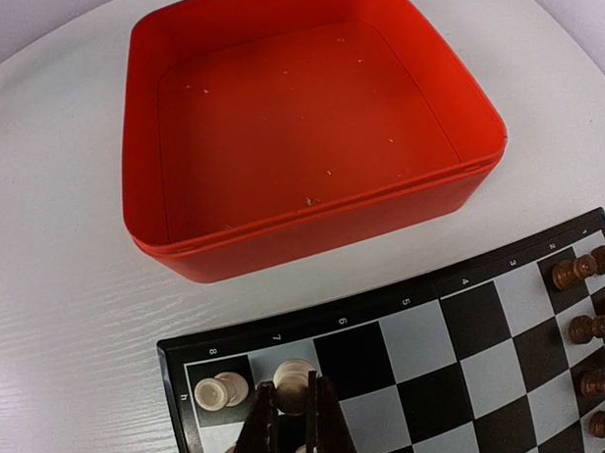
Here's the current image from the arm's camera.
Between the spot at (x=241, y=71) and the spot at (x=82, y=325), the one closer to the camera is the spot at (x=82, y=325).
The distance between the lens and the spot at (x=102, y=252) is 189 mm.
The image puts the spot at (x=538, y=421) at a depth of 124 mm.
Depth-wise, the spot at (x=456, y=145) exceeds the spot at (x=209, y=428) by 55 mm.
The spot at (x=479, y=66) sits 228 mm from the camera.
